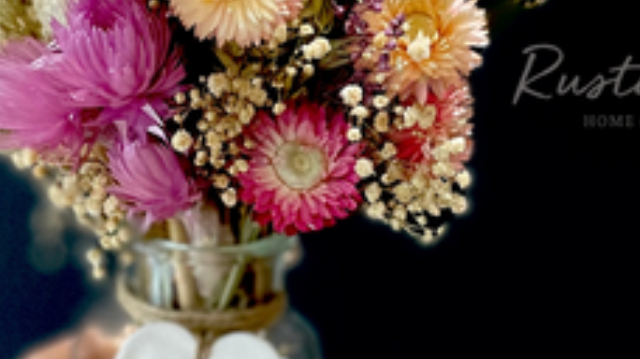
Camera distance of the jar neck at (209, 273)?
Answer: 48.6 cm
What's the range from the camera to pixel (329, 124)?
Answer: 43.1 cm
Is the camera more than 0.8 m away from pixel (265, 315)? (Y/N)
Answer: N
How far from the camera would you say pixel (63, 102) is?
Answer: 42.2 cm
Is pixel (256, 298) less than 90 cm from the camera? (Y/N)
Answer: Y
